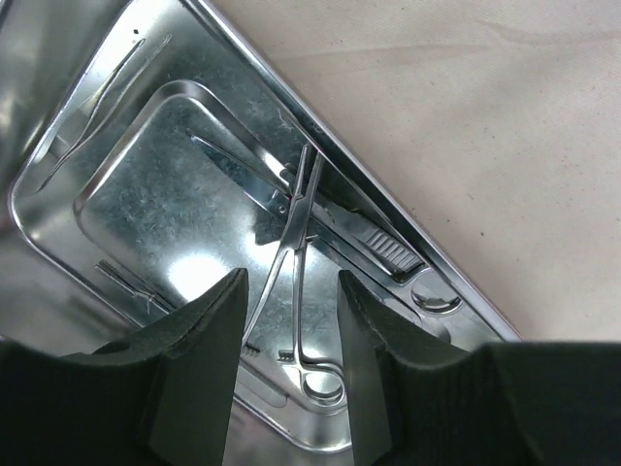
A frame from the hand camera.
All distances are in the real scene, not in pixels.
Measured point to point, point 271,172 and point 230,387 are 8.0 cm apart.
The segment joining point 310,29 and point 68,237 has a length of 14.5 cm.
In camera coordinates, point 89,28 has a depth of 13.2 cm.
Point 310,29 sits 12.5 cm from the camera.
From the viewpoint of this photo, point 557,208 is 14.3 cm away.
